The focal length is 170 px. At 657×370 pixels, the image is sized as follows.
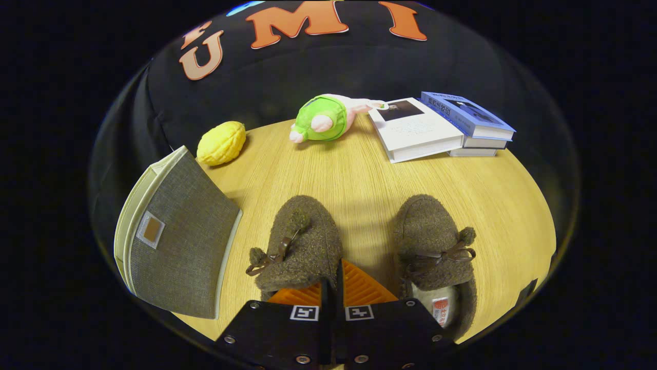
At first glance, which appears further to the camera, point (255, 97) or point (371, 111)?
point (255, 97)

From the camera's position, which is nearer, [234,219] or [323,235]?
[323,235]

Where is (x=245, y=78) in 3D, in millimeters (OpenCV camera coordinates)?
(-333, -495, 428)

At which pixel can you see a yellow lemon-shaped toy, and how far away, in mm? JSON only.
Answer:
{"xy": [221, 143], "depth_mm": 378}

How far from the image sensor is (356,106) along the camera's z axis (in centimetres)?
31.8

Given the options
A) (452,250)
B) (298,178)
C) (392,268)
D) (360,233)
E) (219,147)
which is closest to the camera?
(452,250)

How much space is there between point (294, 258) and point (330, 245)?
0.034m

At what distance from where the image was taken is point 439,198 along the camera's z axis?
9.25 inches

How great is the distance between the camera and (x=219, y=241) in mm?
219

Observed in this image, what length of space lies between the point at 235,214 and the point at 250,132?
1.577 feet

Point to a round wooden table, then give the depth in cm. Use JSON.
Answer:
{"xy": [359, 174], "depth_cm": 30.4}

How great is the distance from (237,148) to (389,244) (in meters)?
0.485

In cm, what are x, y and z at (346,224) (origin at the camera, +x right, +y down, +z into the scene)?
(1.9, 5.3, 23.8)

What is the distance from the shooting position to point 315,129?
30.0 cm

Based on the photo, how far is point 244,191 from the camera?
0.334 meters

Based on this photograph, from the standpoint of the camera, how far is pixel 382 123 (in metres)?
0.357

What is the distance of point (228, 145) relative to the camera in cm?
39.2

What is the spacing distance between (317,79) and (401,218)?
1.901 feet

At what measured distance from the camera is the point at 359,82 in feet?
1.540

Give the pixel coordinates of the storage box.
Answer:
[177,241]
